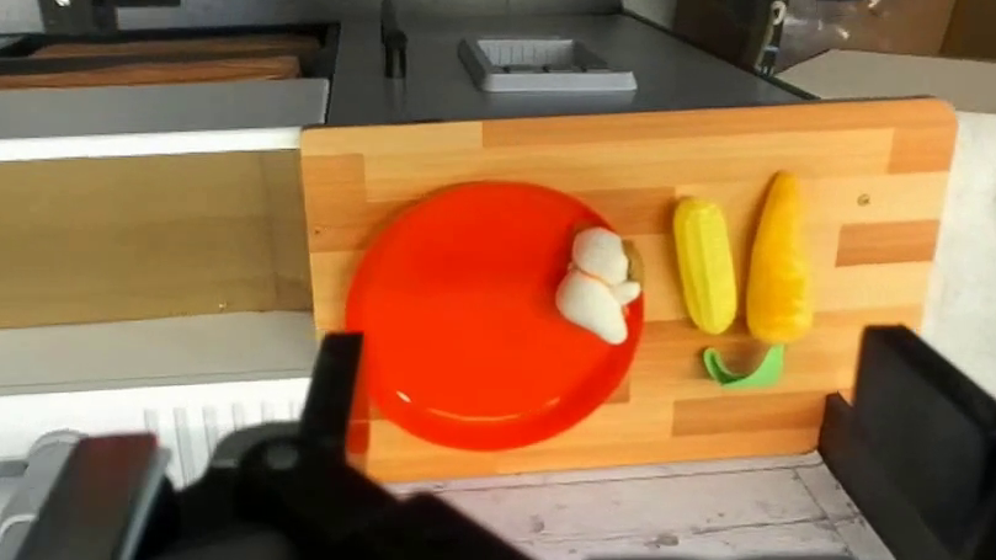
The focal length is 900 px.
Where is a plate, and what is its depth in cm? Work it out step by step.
Pixel: (463, 310)
Edges: (345, 316), (644, 316)
Span in the image = 644 − 345 = 299 px
Actual span ≈ 18.9 cm
Depth = focal length × actual span ÷ span in the image = 900 × 18.9 ÷ 299 = 56.9 cm
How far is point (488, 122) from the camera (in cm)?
52.9
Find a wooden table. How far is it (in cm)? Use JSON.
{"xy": [403, 155], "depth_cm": 53.2}
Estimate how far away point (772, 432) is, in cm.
63.0
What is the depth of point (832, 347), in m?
0.602
